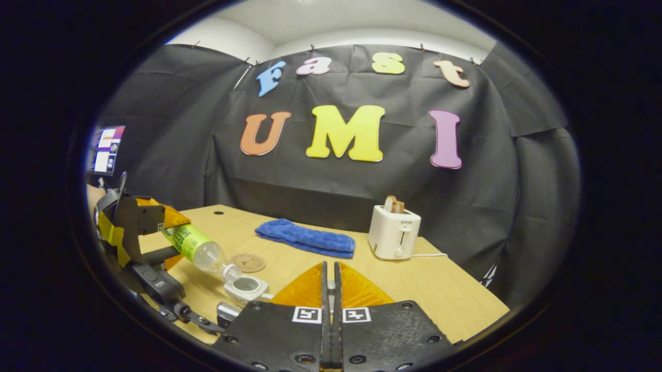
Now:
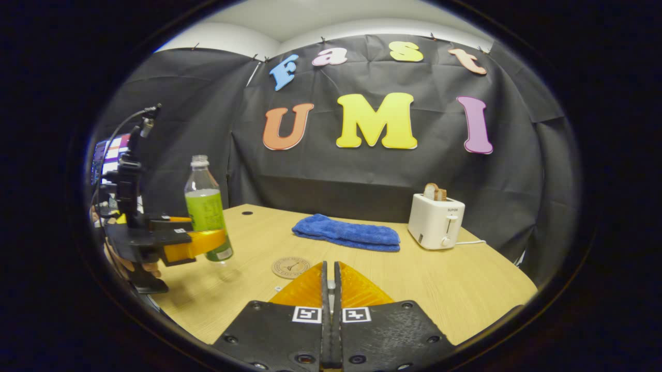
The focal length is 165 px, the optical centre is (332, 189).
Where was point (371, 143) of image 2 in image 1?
[338, 155]
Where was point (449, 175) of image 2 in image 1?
[412, 189]
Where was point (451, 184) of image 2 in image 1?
[414, 197]
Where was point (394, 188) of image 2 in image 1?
[356, 199]
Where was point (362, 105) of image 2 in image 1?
[335, 117]
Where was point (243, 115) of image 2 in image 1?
[226, 118]
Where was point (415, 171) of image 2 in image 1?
[378, 183]
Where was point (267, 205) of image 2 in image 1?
[238, 207]
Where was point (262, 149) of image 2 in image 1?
[238, 153]
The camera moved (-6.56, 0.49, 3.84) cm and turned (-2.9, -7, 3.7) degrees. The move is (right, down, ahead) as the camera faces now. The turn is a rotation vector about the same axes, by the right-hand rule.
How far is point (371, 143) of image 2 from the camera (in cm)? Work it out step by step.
In image 1: (338, 155)
Lens distortion: too large to triangulate
Depth ≈ 66.5 cm
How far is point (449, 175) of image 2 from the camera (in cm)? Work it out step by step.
In image 1: (412, 189)
Lens distortion: too large to triangulate
Depth ≈ 54.1 cm
